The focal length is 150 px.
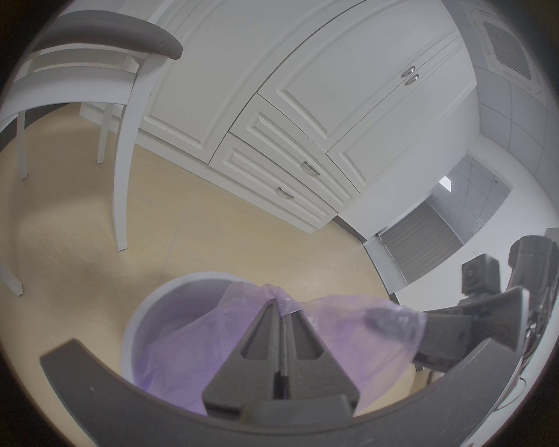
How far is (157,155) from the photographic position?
53.2 cm

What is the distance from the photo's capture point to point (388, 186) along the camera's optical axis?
5.005 ft

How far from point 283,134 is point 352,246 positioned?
5.336ft

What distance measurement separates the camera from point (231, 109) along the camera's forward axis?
1.527ft

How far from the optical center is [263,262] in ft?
1.973

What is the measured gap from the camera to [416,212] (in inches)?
190.34

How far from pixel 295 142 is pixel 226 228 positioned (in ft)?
1.518

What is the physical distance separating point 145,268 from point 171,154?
1.694 ft

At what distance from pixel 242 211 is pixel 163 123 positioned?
52.8 centimetres

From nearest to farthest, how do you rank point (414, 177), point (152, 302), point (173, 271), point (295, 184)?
1. point (152, 302)
2. point (173, 271)
3. point (295, 184)
4. point (414, 177)

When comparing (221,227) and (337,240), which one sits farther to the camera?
(337,240)

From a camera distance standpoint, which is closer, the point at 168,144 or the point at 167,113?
the point at 167,113

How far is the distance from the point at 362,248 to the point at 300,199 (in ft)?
5.725

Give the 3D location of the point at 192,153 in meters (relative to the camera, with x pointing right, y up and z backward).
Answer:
(-0.373, 0.308, -0.560)

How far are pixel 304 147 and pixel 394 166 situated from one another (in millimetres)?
582

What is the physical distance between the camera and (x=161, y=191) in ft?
1.505

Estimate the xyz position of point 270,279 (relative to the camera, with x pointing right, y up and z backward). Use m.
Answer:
(-0.034, -0.215, -0.567)

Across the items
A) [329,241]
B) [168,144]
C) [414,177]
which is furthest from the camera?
[414,177]

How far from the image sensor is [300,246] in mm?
888

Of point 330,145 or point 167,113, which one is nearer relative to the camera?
point 167,113

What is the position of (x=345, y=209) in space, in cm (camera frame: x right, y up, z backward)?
(42.5, 9.9, -91.6)

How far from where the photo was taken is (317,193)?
0.805m

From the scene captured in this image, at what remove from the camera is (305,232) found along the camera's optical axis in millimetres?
1048
